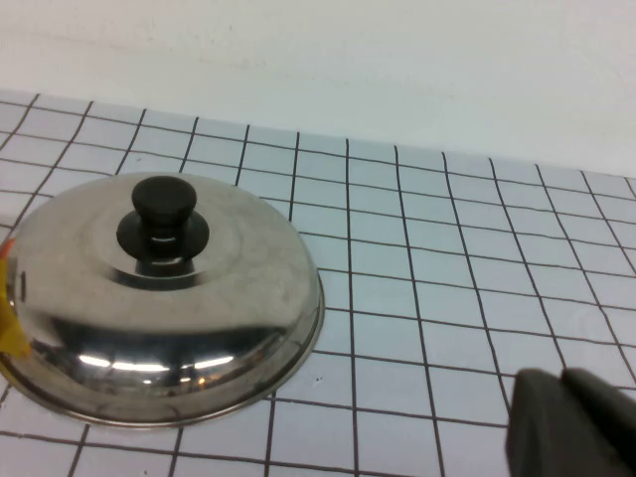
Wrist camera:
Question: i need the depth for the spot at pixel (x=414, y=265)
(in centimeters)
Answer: approx. 48.5cm

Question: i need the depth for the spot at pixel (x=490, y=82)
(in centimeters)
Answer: approx. 57.4cm

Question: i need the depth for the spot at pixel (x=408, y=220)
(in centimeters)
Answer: approx. 52.9cm

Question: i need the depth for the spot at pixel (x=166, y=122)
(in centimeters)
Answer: approx. 57.4cm

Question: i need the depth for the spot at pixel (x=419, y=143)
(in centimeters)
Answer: approx. 61.8cm

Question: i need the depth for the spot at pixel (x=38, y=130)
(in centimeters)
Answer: approx. 52.8cm

